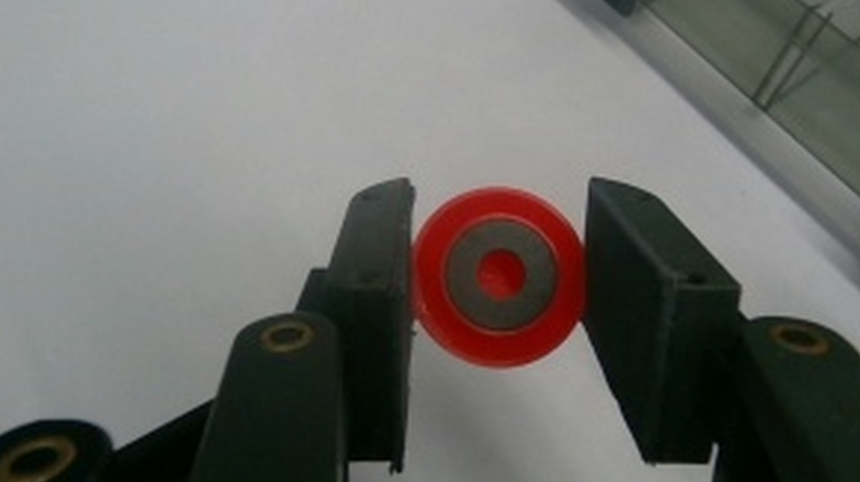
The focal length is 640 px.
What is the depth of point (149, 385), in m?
0.166
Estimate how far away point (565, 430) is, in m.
0.153
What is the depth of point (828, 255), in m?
0.164
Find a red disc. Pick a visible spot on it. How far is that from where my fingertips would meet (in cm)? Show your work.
Where the fingertips would meet: pixel (489, 243), depth ≈ 11.2 cm
Red disc: pixel (503, 347), depth ≈ 8.6 cm
Ahead = object depth − fingertip depth = 8.6 − 11.2 = -2.6 cm
Right of the fingertips ≈ 0.0 cm
Down from the fingertips ≈ 1.2 cm
Total distance = √(ahead² + right² + down²) = √((-2.6)² + 0.0² + 1.2²) = 2.9 cm
